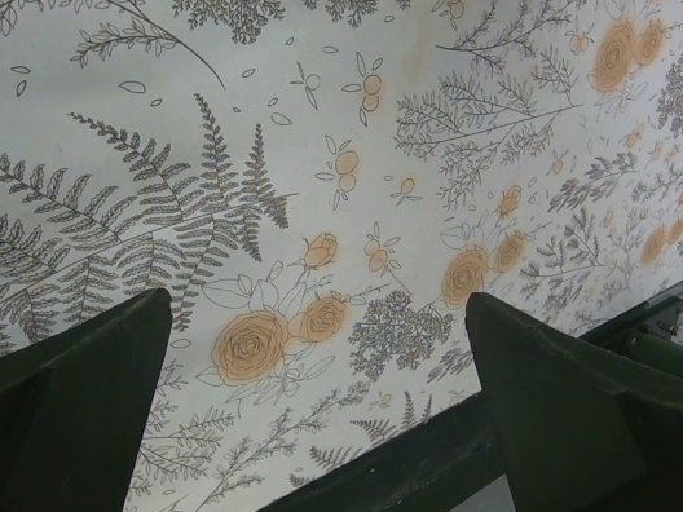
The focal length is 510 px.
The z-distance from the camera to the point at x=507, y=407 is 0.121m.
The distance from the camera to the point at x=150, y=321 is 0.132m.
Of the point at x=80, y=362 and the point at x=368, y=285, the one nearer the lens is the point at x=80, y=362.
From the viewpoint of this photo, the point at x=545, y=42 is 0.283m away.
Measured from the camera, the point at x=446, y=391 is 0.362m away.
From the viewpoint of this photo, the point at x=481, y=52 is 0.258m away.
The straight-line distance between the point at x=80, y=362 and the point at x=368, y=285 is 0.191m.
